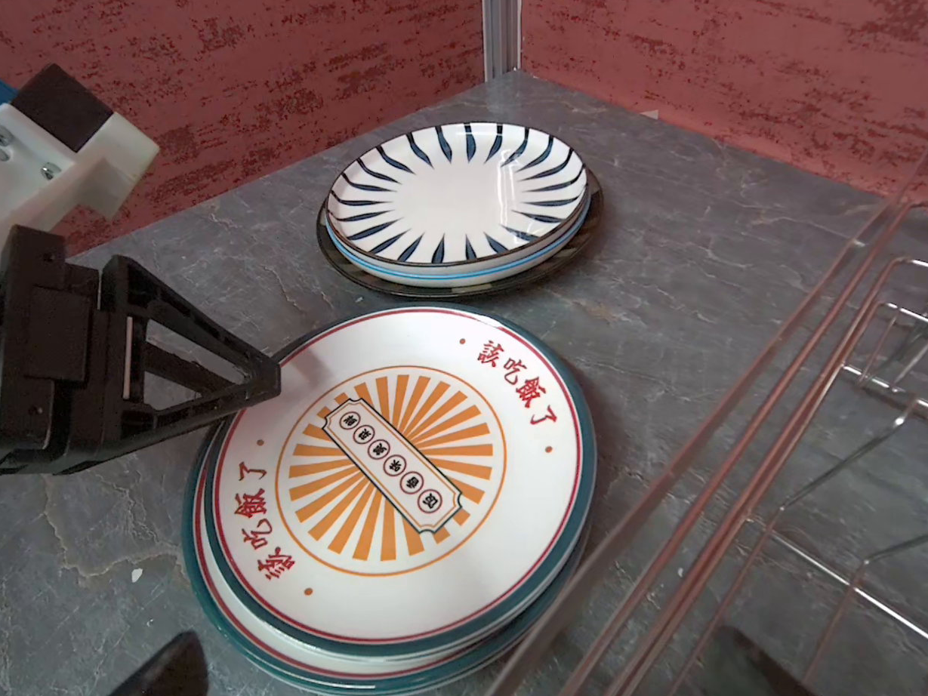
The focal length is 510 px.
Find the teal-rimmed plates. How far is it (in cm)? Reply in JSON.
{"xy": [359, 685], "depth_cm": 18.6}
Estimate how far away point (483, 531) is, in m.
0.226
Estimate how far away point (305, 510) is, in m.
0.241
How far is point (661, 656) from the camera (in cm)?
21.0
